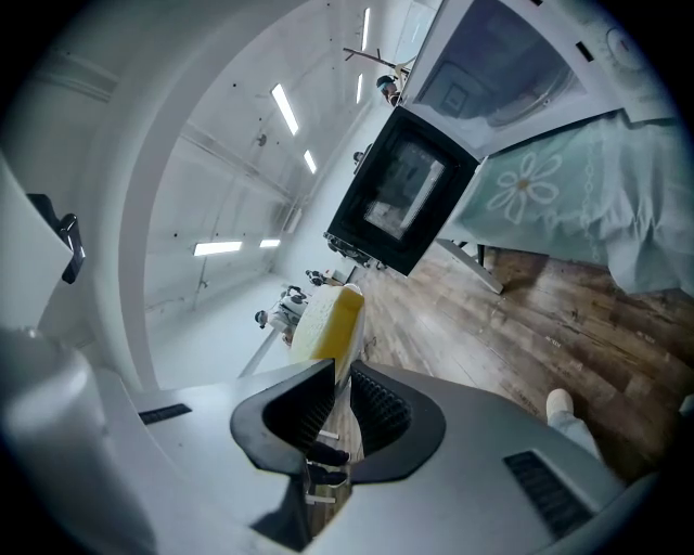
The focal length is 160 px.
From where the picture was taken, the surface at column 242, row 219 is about 320.8 cm away.
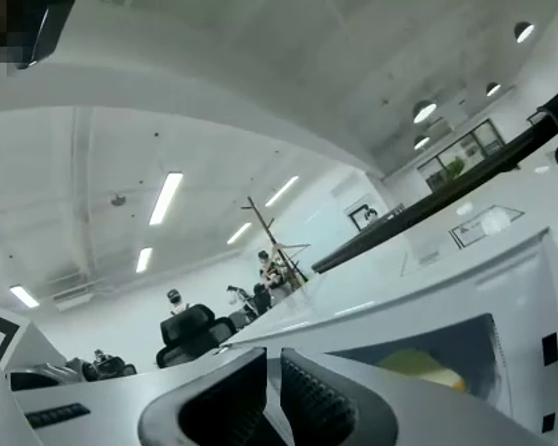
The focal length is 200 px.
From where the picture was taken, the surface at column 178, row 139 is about 281.6 cm away.
